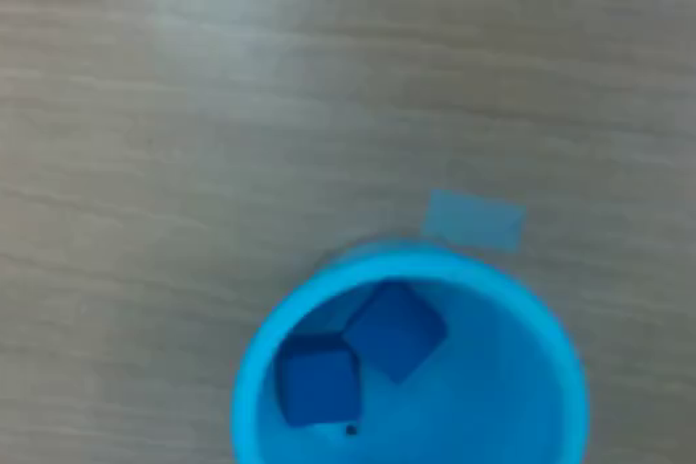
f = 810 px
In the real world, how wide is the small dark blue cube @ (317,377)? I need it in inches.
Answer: 1.2 in
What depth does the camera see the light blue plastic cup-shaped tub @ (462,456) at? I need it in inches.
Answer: 11.3 in
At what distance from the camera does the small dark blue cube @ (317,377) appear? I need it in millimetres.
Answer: 275 mm
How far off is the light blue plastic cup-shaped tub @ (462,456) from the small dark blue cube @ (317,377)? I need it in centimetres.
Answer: 6.1 cm
